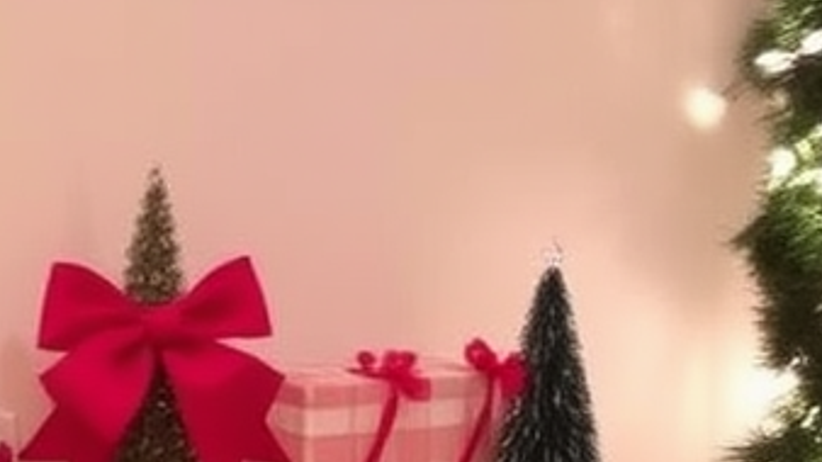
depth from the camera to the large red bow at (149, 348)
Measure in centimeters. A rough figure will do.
About 206 centimeters
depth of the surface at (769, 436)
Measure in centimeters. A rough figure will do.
About 239 centimeters
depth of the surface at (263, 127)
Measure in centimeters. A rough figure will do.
About 223 centimeters
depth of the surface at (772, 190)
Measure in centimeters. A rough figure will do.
About 238 centimeters
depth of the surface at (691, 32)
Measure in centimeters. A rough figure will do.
About 237 centimeters
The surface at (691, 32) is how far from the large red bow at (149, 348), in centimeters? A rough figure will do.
About 48 centimeters
